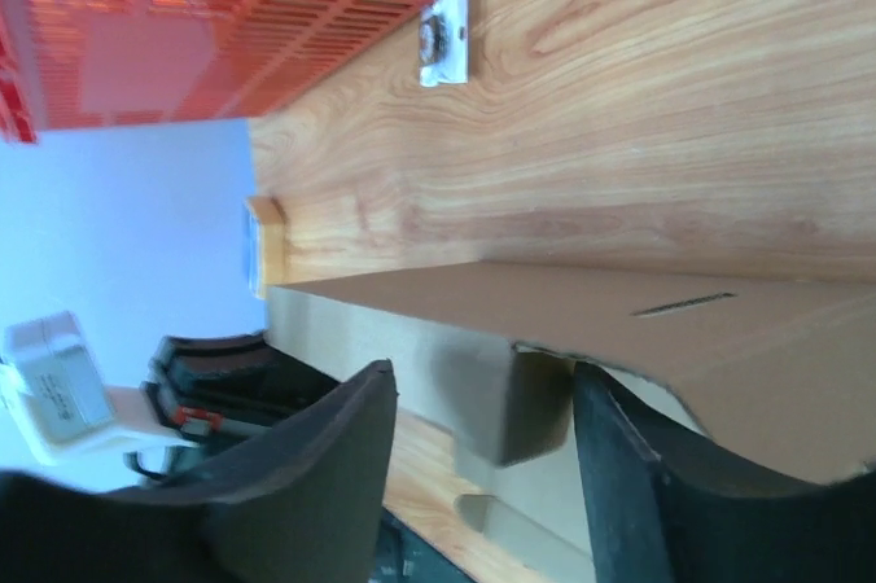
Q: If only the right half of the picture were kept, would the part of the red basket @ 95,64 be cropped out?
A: yes
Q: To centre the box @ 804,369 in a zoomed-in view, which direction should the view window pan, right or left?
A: right
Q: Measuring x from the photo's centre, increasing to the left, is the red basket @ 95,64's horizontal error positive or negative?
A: positive
